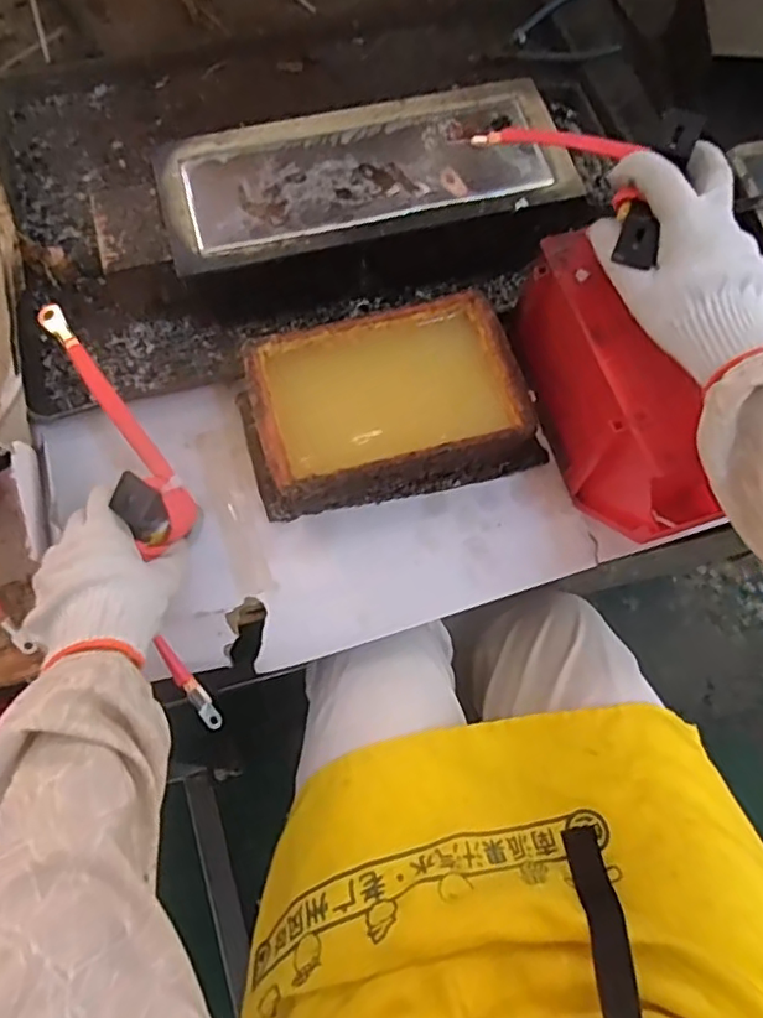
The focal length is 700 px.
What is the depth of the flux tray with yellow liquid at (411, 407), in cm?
54.9
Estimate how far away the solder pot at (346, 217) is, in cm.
60.8
